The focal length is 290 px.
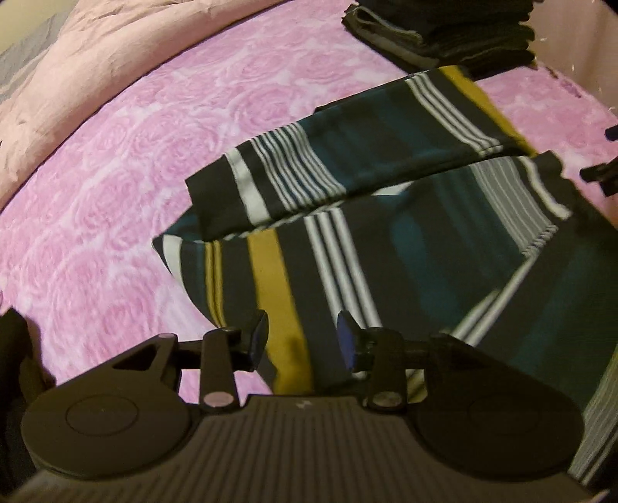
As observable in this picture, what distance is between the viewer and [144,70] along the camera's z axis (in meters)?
0.510

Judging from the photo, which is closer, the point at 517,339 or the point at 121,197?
the point at 517,339

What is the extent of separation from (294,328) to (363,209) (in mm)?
134

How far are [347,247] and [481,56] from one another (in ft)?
1.384

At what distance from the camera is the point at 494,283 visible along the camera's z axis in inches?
9.15

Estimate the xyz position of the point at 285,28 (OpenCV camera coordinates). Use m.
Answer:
(-0.048, -0.498, 0.512)

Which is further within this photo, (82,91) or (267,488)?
(82,91)

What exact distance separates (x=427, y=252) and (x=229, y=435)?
0.250 m

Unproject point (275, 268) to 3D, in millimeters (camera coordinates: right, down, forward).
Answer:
(-30, 18, 271)

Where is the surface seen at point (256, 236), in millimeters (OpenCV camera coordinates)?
(-51, -14, 289)

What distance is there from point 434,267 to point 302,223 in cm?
13.6

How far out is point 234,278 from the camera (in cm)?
27.0

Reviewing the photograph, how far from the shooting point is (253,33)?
0.522 m

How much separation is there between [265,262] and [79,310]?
0.269 meters

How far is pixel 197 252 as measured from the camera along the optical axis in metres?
0.282

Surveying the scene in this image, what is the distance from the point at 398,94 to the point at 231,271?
0.319 metres

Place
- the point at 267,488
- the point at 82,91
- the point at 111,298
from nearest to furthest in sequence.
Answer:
the point at 267,488
the point at 111,298
the point at 82,91

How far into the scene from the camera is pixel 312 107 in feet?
1.225

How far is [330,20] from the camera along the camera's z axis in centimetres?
51.1

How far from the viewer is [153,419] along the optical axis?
0.160ft

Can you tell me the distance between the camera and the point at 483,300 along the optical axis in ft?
0.750

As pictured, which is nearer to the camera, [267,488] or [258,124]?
[267,488]

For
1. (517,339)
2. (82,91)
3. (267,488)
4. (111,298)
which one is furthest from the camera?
(82,91)
